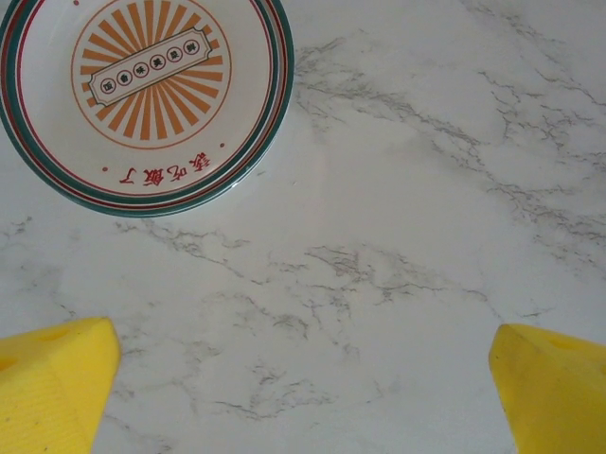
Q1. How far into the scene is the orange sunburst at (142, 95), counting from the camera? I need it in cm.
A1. 25.3

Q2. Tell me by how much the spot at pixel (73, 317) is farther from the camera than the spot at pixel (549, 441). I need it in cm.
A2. 18.9

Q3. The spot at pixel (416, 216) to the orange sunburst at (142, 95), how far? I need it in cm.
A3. 20.9

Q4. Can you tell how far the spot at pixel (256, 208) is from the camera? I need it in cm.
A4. 26.7

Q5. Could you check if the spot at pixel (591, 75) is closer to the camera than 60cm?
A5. yep

